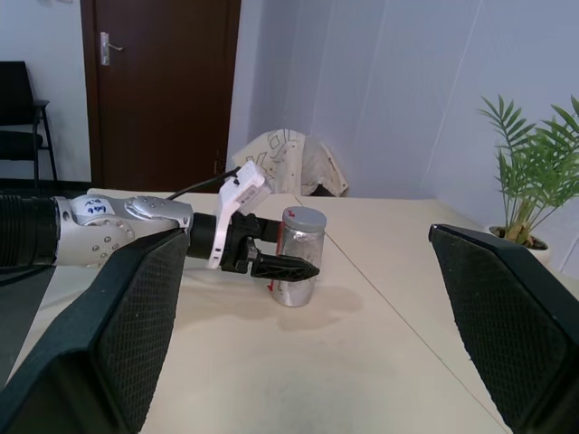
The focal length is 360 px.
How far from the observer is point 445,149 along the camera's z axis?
87.4 cm

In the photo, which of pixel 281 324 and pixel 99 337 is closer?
pixel 99 337

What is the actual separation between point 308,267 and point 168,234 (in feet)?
0.986

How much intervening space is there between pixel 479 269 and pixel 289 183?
1293 mm

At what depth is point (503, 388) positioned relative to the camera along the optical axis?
2.77 inches

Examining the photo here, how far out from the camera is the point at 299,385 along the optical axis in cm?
31.3

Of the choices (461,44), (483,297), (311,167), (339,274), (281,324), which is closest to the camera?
(483,297)

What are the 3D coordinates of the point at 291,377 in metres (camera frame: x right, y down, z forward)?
(0.006, 0.147, 0.320)

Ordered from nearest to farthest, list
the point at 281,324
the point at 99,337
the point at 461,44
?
the point at 99,337
the point at 281,324
the point at 461,44

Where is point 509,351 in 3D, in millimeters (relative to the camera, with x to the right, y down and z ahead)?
(44, 27, 68)

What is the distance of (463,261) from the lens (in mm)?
85

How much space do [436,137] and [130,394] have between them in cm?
96.1

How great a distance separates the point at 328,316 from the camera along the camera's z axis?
16.16 inches

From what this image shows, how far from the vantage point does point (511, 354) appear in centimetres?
6.8

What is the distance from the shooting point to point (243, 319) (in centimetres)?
38.0

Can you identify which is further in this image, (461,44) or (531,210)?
(461,44)

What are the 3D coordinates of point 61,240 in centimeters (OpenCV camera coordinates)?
(-17.5, 2.1, 27.8)

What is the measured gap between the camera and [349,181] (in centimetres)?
128.9

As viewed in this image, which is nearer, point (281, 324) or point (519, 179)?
point (281, 324)

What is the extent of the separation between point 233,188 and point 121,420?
0.974ft

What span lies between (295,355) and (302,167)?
3.616ft

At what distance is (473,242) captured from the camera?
8.2 centimetres

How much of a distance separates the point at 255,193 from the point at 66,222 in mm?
164
